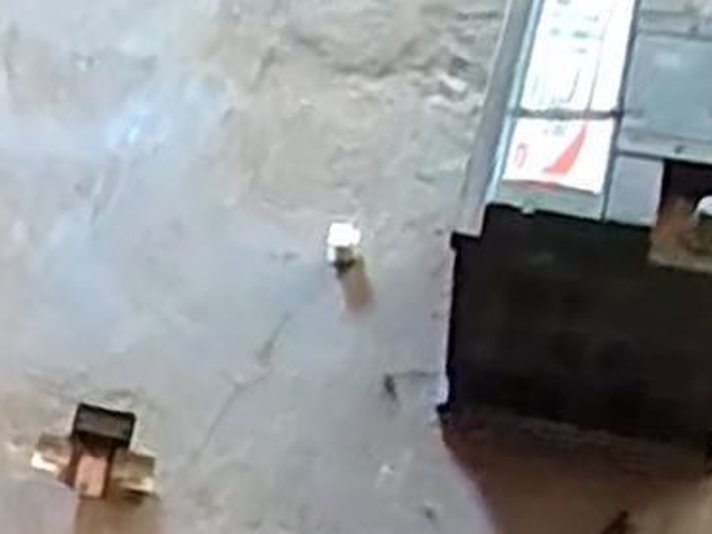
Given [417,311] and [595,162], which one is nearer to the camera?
[595,162]

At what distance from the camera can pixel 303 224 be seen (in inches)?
39.93

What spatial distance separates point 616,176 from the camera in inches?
30.10

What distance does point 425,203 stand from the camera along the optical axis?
104.1cm

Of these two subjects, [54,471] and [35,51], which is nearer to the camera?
[54,471]

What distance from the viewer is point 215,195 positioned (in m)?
1.04

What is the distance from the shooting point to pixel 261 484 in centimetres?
86.9

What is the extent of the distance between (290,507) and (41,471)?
0.499ft

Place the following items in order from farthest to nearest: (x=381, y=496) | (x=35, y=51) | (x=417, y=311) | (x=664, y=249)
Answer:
1. (x=35, y=51)
2. (x=417, y=311)
3. (x=381, y=496)
4. (x=664, y=249)

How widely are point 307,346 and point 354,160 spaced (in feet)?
0.59

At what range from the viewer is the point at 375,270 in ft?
3.24

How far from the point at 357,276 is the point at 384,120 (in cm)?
16.2

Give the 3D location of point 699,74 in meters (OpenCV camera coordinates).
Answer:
(0.186, -0.105, 0.825)

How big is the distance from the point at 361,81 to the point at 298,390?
29.2cm

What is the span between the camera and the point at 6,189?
3.368 ft

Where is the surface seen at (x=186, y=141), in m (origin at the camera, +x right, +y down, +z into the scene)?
(-0.124, -0.092, 1.067)

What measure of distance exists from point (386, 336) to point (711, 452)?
0.22 meters

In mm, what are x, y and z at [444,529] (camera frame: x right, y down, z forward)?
(51, 151, 843)

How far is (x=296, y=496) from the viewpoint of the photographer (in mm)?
863

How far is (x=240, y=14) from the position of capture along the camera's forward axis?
1197mm

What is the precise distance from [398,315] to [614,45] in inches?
9.35

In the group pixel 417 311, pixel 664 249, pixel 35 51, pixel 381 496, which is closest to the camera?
pixel 664 249

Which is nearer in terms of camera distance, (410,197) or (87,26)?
(410,197)
